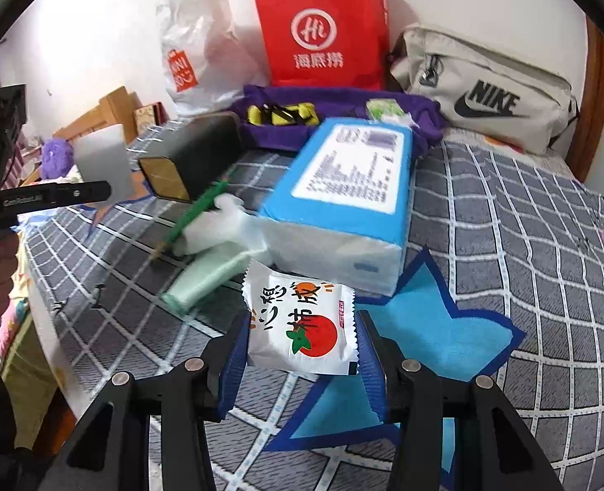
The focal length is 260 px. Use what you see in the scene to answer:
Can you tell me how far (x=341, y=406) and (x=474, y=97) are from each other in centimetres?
44.4

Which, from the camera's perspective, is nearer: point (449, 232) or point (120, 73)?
point (449, 232)

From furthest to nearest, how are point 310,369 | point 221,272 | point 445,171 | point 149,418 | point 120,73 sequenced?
point 120,73, point 445,171, point 221,272, point 310,369, point 149,418

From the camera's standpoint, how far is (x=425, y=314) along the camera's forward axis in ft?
0.488

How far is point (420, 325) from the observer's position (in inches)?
5.68

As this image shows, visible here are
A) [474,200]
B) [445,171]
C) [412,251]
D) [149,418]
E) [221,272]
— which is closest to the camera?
[149,418]

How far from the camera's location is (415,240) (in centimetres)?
19.3

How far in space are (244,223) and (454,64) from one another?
16.06 inches

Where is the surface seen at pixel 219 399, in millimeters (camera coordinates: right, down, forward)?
(-25, 46, 64)

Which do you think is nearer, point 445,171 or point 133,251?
point 133,251

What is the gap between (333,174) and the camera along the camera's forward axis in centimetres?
16.7

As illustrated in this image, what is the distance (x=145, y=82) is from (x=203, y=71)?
556 millimetres

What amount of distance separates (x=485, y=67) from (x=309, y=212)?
15.94 inches

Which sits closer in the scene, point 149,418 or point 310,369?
point 149,418

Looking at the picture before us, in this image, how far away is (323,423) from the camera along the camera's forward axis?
0.113 metres

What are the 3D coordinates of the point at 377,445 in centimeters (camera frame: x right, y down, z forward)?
(3.9, 10.1, 9.6)

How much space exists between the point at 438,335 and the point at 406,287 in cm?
4.3

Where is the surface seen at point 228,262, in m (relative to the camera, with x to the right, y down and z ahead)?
(-0.049, 0.011, 0.166)

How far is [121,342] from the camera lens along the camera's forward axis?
0.160 metres

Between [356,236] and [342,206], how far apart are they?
22 millimetres

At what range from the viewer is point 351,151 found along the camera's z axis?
0.606 feet

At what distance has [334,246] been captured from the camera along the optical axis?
14.5 centimetres

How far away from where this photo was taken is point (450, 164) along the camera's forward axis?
0.847 feet
